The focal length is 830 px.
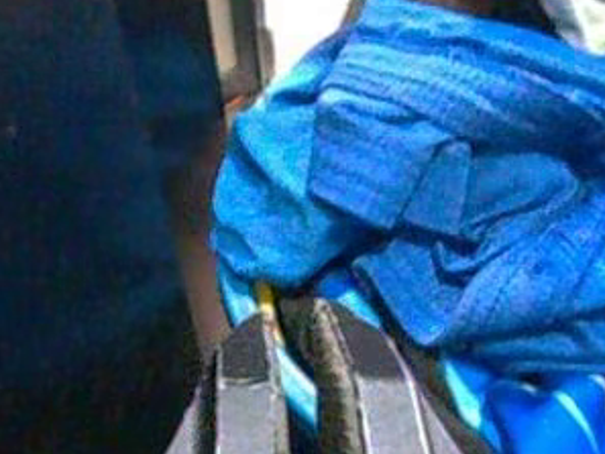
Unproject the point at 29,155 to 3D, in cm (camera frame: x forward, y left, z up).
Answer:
(23.7, 7.9, 2.0)

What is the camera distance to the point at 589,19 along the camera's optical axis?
439 millimetres

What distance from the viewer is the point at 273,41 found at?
55.23 inches

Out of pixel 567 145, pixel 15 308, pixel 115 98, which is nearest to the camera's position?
pixel 15 308

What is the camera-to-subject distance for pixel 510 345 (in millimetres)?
360

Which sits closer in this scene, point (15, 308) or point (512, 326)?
point (15, 308)

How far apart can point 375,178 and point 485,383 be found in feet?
0.326

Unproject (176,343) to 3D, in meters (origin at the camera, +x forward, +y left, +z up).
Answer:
(0.392, 0.060, -0.056)

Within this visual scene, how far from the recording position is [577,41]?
0.435 m

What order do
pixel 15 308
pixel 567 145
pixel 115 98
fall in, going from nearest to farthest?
pixel 15 308 < pixel 115 98 < pixel 567 145

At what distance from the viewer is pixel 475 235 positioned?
381 mm

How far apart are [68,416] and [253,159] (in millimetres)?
190

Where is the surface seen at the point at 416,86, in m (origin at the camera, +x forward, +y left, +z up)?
(0.373, -0.048, 0.060)

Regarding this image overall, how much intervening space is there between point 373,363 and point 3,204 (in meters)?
0.159

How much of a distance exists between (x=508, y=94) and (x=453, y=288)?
3.41 inches

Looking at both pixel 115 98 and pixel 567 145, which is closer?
pixel 115 98

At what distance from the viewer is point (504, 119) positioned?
1.197ft

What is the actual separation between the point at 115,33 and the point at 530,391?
21.8 centimetres

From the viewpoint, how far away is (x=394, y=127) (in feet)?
1.202

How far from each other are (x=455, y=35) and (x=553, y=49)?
0.042m

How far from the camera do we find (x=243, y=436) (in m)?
0.082

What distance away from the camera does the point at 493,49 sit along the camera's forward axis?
0.379 m

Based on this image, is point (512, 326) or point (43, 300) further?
point (512, 326)
